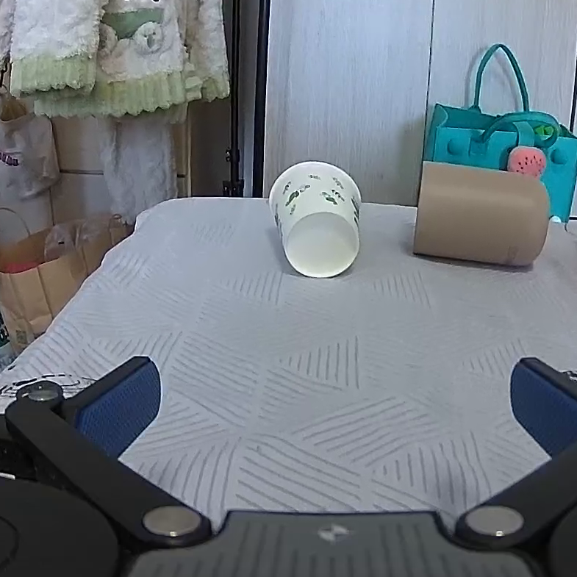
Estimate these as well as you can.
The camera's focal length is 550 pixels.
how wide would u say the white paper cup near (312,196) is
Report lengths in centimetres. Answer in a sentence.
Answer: I'd say 6.2 centimetres.
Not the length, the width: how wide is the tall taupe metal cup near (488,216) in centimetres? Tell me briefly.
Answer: Somewhere near 7.4 centimetres.
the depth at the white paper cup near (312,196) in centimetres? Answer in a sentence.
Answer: The white paper cup near (312,196) sits about 39.6 centimetres away.
